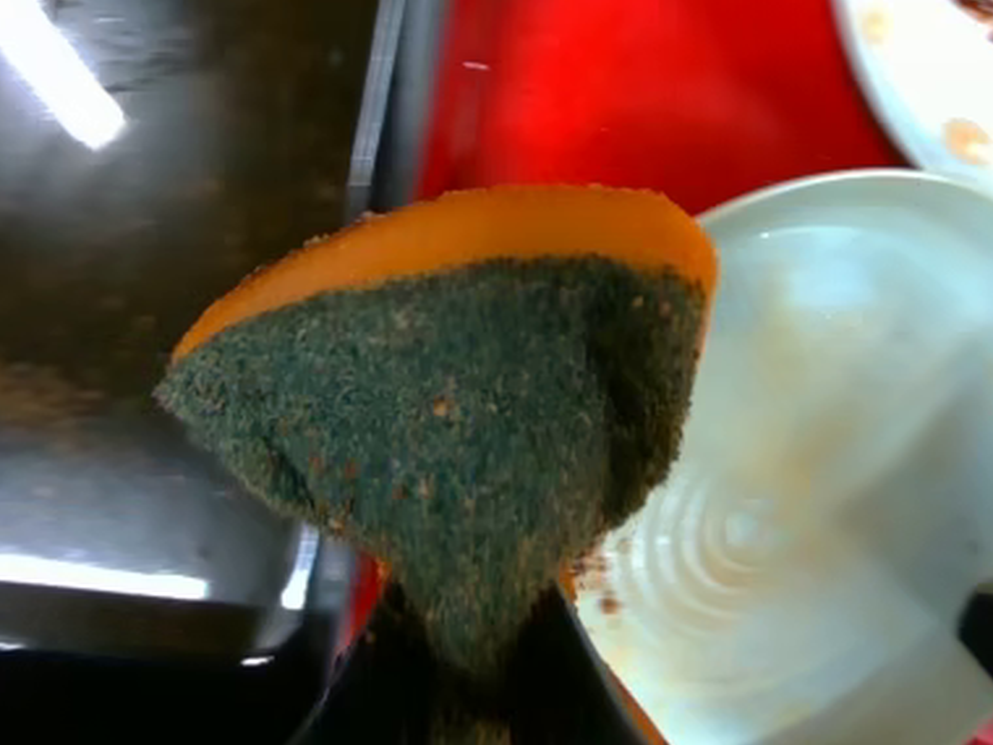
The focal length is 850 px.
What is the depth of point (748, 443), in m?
0.22
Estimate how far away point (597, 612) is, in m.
0.23
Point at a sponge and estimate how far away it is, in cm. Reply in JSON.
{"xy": [476, 419], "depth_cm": 7.9}
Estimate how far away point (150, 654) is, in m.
0.22
